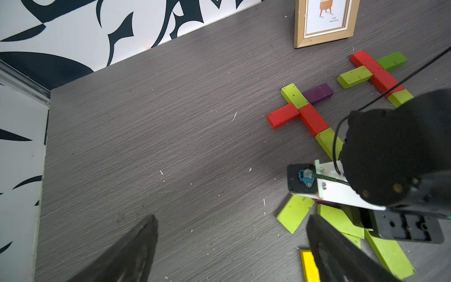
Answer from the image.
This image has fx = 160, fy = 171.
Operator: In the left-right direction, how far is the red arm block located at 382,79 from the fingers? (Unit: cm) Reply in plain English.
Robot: To be in line with the red arm block located at 382,79, the fingertips should slide 31.9 cm to the right.
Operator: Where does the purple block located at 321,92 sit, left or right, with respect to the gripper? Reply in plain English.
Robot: To reach the purple block located at 321,92, the hand has to go right.
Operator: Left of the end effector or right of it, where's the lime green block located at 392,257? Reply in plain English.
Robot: To center on the lime green block located at 392,257, the arm must translate right.
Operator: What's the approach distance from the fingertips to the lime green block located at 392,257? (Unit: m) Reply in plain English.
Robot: The approach depth from the fingertips to the lime green block located at 392,257 is about 0.057 m.
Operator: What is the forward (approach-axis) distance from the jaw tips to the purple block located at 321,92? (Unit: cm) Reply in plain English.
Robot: Counting only the direction the gripper points, the purple block located at 321,92 is ahead of the jaw tips by 27.2 cm.
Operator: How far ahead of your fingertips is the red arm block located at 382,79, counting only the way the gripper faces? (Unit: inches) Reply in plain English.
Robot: The gripper's remaining advance to be level with the red arm block located at 382,79 is 11.0 in.
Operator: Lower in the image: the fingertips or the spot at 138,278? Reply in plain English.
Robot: In the image, the spot at 138,278 appears lower than the fingertips.
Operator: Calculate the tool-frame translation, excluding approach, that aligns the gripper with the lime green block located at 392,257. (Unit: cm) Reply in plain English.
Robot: To center the lime green block located at 392,257 on the tool axis, the gripper moves 22.0 cm to the right and 14.7 cm down.
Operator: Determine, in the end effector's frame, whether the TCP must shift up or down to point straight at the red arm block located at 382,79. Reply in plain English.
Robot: To aim directly at the red arm block located at 382,79, the end effector must shift, in its own frame, up.
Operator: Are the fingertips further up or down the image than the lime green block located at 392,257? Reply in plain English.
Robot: In the image, the fingertips appear further up.
